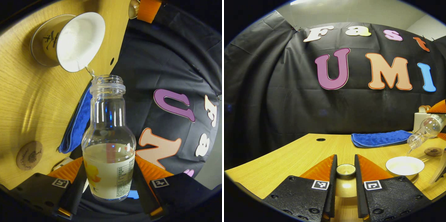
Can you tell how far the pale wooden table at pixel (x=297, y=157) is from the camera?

31.2 centimetres

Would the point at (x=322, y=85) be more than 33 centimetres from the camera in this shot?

Yes

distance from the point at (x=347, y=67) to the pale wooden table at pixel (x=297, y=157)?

63.1 centimetres

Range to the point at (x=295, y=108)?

67.7 centimetres

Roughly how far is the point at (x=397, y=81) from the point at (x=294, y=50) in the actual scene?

86.5 centimetres

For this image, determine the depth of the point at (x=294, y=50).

64.3 centimetres

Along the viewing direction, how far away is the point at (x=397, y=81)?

55.7 centimetres

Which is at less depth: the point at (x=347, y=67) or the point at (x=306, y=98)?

The point at (x=347, y=67)

